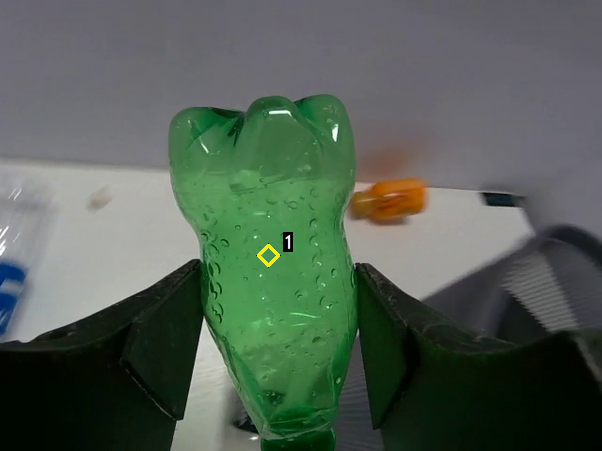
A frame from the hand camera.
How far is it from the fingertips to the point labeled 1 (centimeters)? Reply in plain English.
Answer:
The gap between the jaw tips and the point labeled 1 is about 2.8 centimetres.
